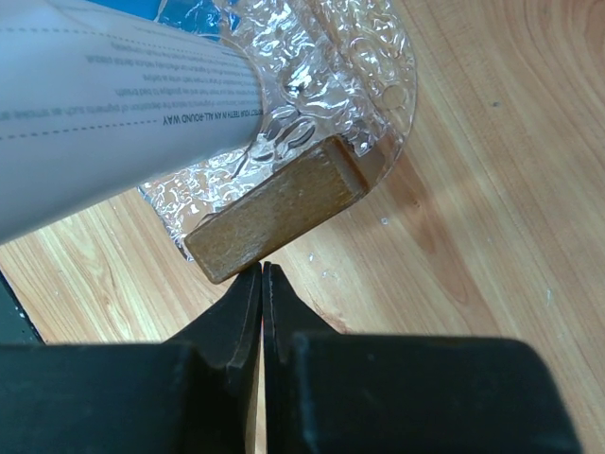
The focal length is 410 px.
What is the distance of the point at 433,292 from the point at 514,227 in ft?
0.146

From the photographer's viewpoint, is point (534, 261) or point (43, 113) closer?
point (43, 113)

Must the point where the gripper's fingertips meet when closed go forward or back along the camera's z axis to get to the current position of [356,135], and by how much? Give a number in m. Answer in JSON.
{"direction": "back", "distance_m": 0.028}

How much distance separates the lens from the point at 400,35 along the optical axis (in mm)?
170

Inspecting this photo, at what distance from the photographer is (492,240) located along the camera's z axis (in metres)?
0.183

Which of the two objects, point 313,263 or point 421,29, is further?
point 313,263

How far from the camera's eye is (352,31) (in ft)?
0.566

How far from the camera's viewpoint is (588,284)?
17.8cm

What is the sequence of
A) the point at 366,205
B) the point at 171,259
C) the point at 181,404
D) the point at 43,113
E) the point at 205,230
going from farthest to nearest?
the point at 171,259 > the point at 366,205 > the point at 205,230 > the point at 43,113 > the point at 181,404

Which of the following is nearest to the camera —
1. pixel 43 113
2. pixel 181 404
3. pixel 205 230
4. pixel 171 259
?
pixel 181 404

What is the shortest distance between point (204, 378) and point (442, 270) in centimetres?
16.8

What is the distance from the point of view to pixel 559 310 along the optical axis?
0.602 ft

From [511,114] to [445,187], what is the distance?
0.037 meters

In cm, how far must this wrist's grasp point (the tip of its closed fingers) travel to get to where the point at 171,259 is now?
9.6

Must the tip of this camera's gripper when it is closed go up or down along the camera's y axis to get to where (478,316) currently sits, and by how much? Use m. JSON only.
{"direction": "down", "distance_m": 0.023}

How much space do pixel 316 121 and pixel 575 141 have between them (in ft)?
0.363

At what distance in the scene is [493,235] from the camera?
0.182m

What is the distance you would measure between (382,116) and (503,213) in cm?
6.5

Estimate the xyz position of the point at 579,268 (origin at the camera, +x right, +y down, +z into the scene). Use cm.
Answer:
(11.3, 1.7, 17.7)

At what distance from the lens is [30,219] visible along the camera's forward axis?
0.058 meters

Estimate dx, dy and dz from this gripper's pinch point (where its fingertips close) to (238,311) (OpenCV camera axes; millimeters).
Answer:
(6, 3, -52)

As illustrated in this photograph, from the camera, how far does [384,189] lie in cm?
18.8

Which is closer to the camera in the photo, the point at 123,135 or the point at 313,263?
the point at 123,135

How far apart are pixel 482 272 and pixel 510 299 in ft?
0.054

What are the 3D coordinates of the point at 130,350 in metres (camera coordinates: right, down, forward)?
(-0.014, 0.010, 0.033)

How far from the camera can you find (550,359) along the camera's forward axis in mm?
190

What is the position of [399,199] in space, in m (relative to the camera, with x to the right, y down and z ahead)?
(0.043, -0.013, 0.188)
